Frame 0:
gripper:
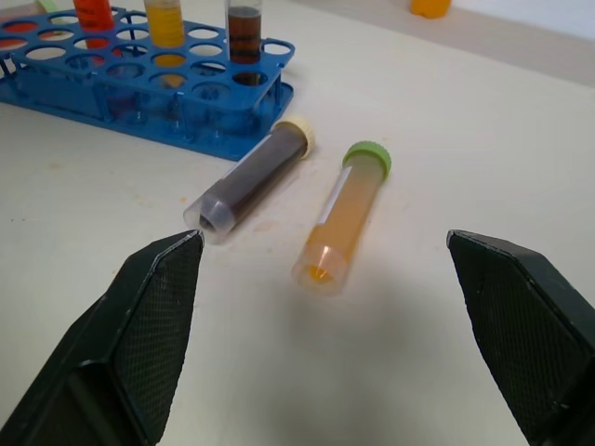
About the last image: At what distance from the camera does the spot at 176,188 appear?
26 cm.
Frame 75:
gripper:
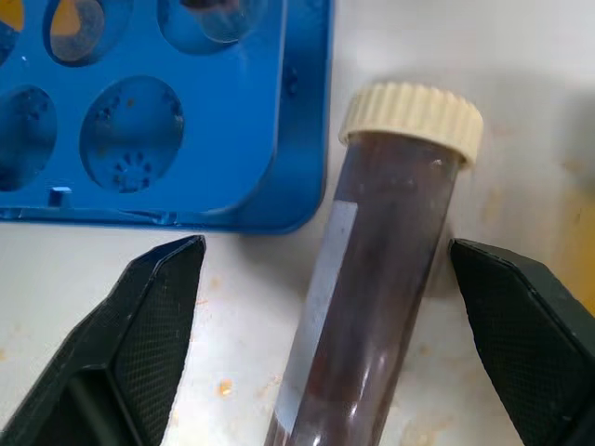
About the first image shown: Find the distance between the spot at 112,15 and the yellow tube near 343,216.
30 cm.
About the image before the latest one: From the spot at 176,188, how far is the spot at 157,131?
7 cm.
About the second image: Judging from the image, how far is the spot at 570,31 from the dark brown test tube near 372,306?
10 cm.
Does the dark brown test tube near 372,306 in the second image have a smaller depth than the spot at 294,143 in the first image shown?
Yes.
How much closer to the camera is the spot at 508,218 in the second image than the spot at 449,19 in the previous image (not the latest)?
48 cm.
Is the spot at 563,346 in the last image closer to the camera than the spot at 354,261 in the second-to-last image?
Yes.
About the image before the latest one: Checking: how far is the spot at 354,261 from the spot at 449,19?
54 cm.
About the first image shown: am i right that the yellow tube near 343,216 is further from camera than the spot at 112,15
No.
